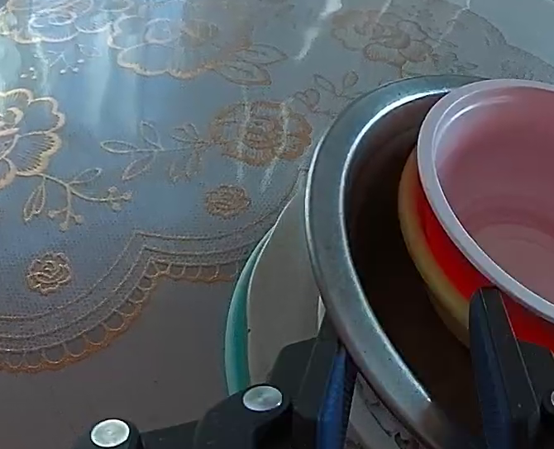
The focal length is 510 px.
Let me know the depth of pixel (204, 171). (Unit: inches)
10.2 in

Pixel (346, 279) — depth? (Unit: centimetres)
10.6 cm

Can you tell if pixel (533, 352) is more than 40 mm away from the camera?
yes

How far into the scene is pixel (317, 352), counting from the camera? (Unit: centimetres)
9.6 cm

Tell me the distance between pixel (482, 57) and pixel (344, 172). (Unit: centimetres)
32.0 cm

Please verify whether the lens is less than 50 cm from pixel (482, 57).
yes

